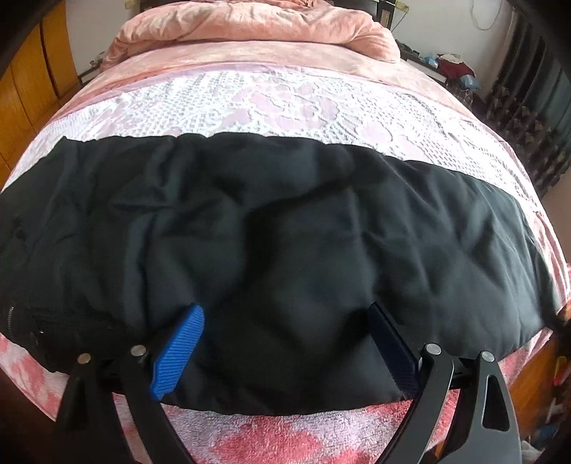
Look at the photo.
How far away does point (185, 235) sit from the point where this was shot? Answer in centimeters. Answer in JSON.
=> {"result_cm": 12.0}
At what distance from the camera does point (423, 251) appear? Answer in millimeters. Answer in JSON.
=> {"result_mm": 132}
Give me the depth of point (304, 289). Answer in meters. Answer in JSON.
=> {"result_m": 0.112}
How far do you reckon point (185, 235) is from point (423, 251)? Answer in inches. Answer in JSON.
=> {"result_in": 6.1}
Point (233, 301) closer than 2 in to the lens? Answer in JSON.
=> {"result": false}
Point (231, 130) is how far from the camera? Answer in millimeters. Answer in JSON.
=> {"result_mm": 217}
